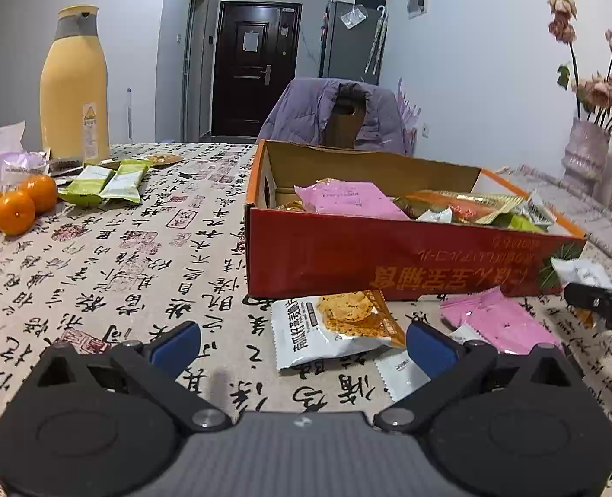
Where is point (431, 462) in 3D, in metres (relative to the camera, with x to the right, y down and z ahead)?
(0.023, 0.038, 0.045)

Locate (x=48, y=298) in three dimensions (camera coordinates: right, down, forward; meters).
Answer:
(-0.196, 0.039, 0.187)

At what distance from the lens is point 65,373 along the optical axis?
72 millimetres

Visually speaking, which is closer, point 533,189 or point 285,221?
point 285,221

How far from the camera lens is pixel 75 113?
409 mm

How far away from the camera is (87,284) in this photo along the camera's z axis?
0.212 metres

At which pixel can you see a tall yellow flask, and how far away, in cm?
(74, 85), 38.5 cm

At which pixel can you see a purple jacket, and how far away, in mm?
(301, 112), 1162 mm

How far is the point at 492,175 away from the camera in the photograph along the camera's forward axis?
40.0 centimetres

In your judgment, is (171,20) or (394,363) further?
(171,20)

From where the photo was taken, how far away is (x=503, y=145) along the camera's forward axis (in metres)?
1.133

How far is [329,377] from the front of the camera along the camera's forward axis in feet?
0.567

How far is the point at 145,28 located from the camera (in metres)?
1.950

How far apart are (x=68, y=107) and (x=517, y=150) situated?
4.597 feet

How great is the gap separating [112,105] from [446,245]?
115.62 inches

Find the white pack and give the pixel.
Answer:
[584,271]

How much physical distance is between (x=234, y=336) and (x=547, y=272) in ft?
0.923

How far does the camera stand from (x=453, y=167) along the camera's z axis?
1.379 feet

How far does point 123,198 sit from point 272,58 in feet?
14.943

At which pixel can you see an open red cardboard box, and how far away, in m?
[393,254], 0.216 m

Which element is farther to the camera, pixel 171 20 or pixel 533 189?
pixel 171 20
